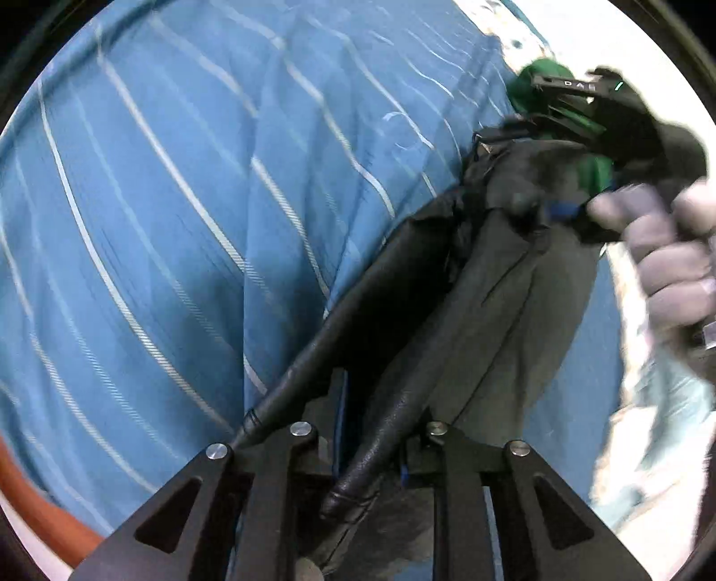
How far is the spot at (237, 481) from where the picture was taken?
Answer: Around 6.1 cm.
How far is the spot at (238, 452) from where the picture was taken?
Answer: Around 7.0 cm.
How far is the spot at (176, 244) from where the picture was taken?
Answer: Around 11.3 cm.
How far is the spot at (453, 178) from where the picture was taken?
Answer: Around 19.9 cm.
